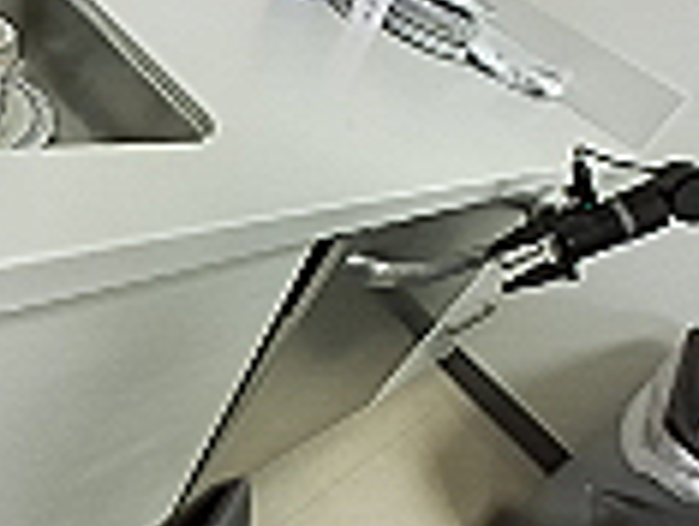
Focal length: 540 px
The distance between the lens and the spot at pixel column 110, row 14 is 0.57 meters.
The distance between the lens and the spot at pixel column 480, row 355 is 1.71 meters.
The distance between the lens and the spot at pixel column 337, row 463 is 1.39 meters.
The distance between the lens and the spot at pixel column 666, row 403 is 0.99 meters.
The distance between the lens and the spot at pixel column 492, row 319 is 1.65 meters.
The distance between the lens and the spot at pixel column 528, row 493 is 1.60 meters.
